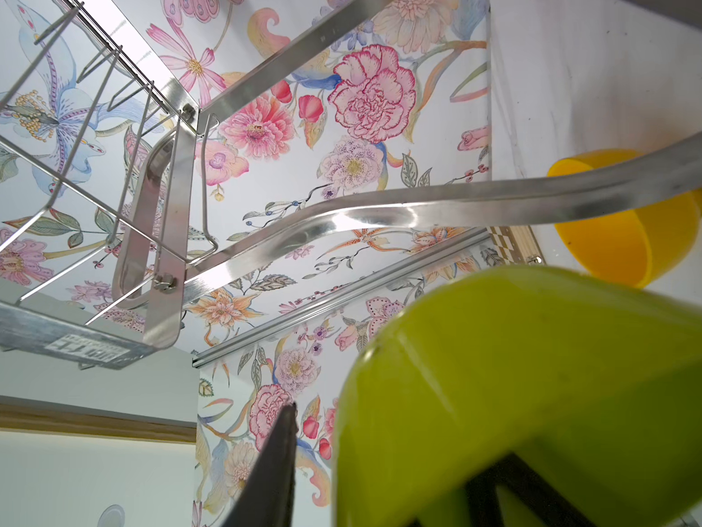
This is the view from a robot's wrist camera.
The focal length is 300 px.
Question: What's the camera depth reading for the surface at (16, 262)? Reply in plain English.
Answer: The surface at (16, 262) sits 51.0 centimetres from the camera.

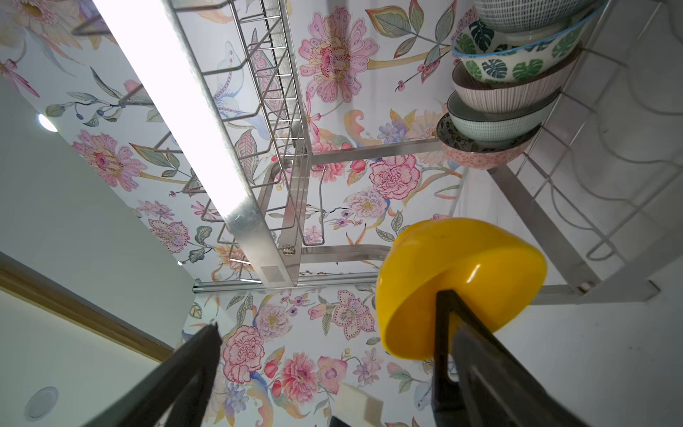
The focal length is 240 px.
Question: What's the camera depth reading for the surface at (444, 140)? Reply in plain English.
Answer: The surface at (444, 140) sits 32.4 centimetres from the camera.

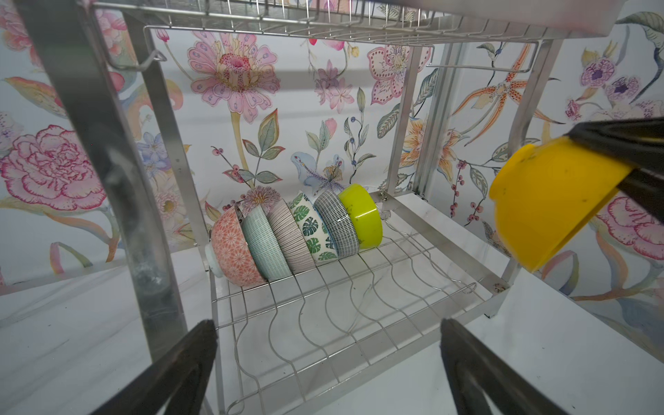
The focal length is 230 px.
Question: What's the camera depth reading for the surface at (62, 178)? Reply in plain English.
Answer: The surface at (62, 178) sits 37.5 centimetres from the camera.

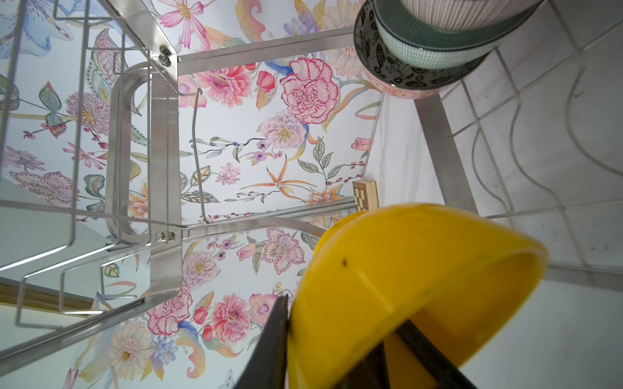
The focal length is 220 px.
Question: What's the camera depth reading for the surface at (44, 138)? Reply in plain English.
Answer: The surface at (44, 138) sits 48.5 centimetres from the camera.

